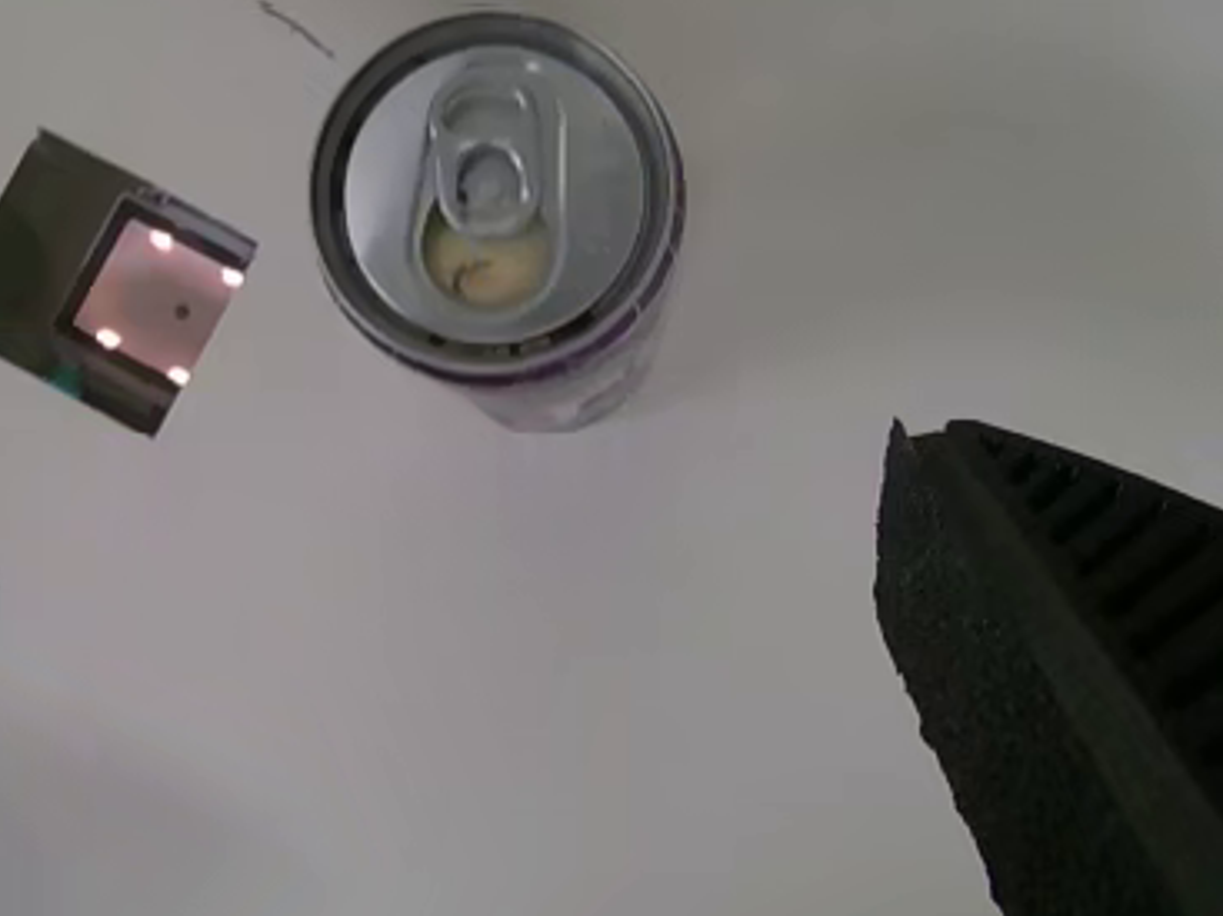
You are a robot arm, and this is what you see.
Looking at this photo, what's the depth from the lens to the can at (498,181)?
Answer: 7.8 in
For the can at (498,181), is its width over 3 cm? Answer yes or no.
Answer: yes
